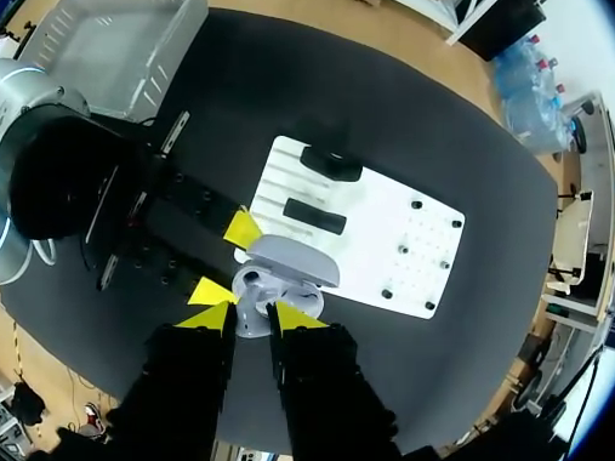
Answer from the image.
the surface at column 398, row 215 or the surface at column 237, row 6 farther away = surface at column 237, row 6
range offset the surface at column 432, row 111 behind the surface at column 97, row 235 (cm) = 21.0
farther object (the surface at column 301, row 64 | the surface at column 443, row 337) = surface at column 443, row 337
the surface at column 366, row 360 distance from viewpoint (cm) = 33.4
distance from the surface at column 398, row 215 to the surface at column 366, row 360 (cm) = 20.9
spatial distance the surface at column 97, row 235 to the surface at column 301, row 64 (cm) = 31.5
